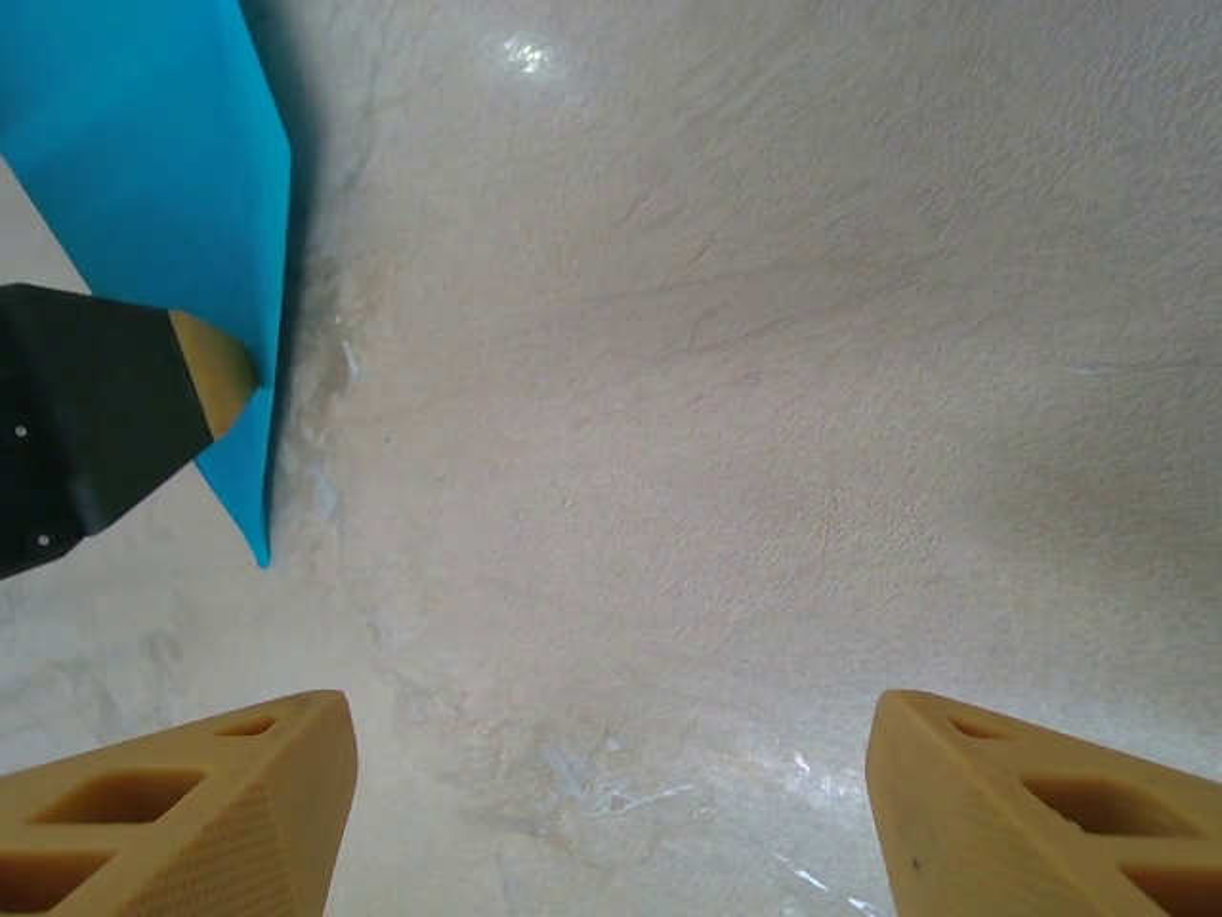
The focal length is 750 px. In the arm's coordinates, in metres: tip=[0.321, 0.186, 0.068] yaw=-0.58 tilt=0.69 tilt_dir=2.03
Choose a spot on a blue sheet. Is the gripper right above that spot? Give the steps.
Blue sheet: pixel (142, 132)
Going straight down, the gripper lands at: (792, 602)
Gap right in the image ≈ -0.226 m
Gap up in the image ≈ 0.119 m
Image right, in the arm's axes = (cos(yaw), sin(yaw)) = (cos(-0.58), sin(-0.58)) = (0.836, -0.548)
Image up, in the arm's axes = (-sin(yaw), cos(yaw)) = (0.548, 0.836)
Move = gap right * image right + gap up * image up = -0.226 * (0.836, -0.548) + 0.119 * (0.548, 0.836) = (-0.124, 0.223) m
New position = tip + move = (0.321, 0.186) + (-0.124, 0.223) = (0.197, 0.409) m
Distance to move = sqrt((-0.124)^2 + 0.223^2) = 0.255 m
Lined up (within 0.02 m)? 0.255 >= 0.02, so no
